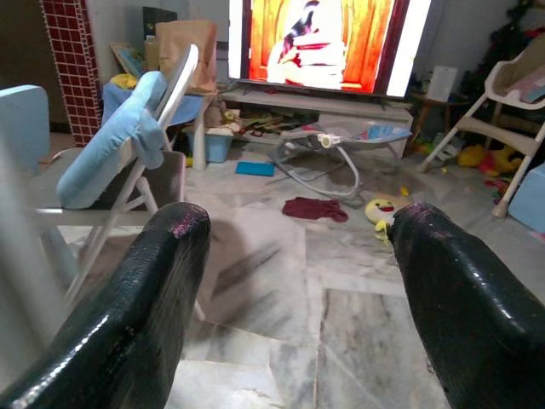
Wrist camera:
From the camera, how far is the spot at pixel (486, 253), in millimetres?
around 70 millimetres
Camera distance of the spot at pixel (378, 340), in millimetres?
around 1014 millimetres
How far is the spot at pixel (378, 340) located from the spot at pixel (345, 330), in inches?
around 3.9 inches
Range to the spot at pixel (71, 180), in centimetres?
around 71.9 centimetres
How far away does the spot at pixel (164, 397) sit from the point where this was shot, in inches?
around 3.0 inches
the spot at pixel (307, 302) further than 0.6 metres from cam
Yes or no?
yes
